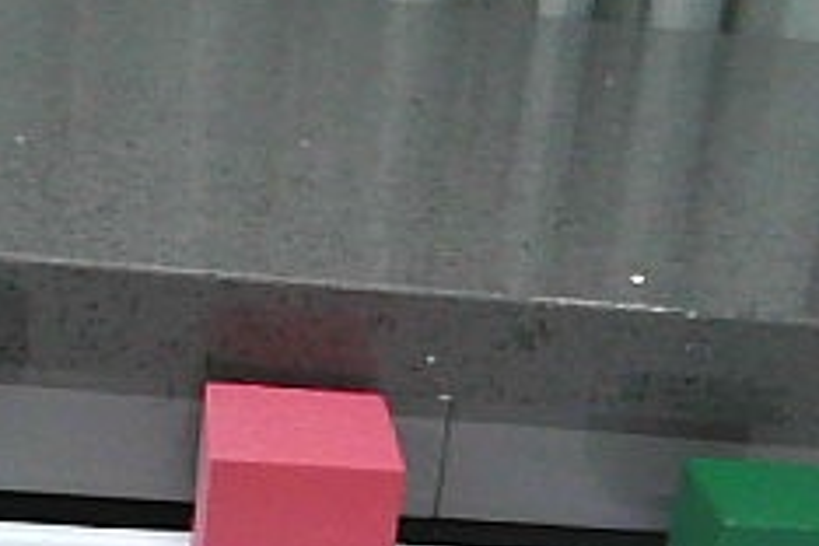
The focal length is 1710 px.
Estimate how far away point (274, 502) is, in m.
0.513
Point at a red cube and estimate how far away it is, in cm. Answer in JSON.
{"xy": [302, 474], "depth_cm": 51.1}
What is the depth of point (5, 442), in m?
0.586
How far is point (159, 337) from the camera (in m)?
0.572
